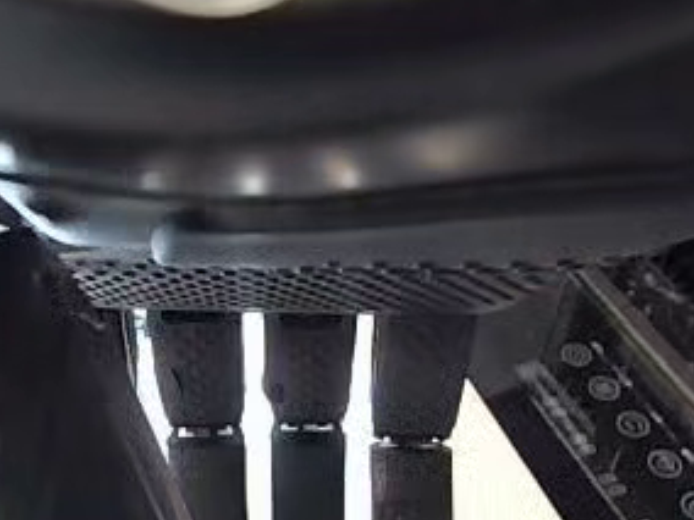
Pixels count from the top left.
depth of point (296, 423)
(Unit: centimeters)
13.2 centimeters
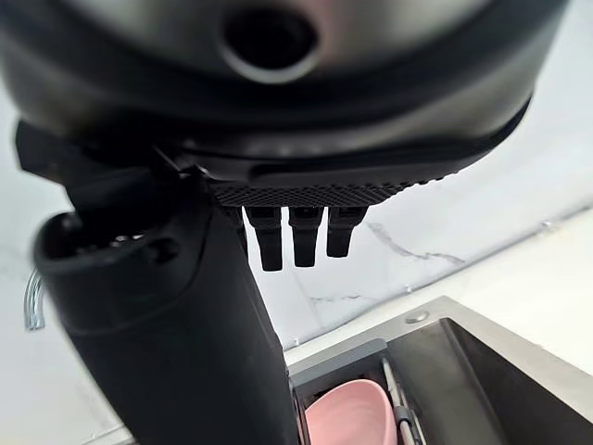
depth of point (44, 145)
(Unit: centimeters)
4.9 centimeters
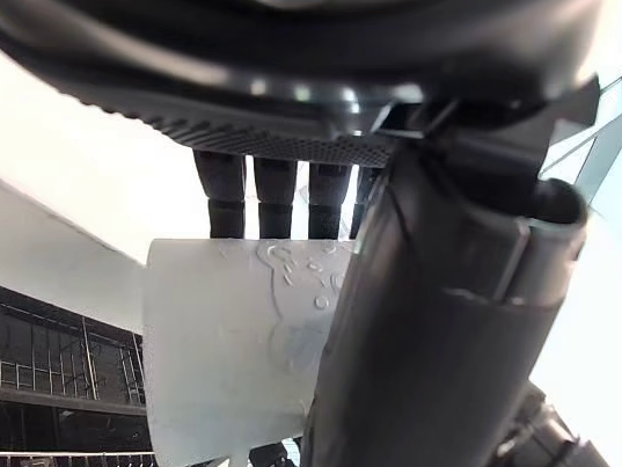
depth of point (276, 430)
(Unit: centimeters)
10.1 centimeters
